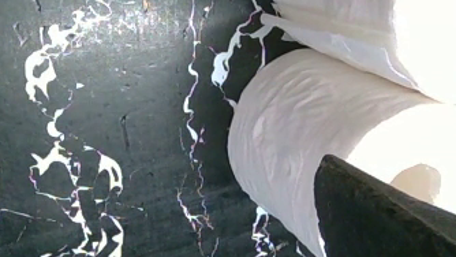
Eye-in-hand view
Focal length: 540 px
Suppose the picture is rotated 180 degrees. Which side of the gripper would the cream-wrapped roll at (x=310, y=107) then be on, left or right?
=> left
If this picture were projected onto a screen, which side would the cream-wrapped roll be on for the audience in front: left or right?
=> right
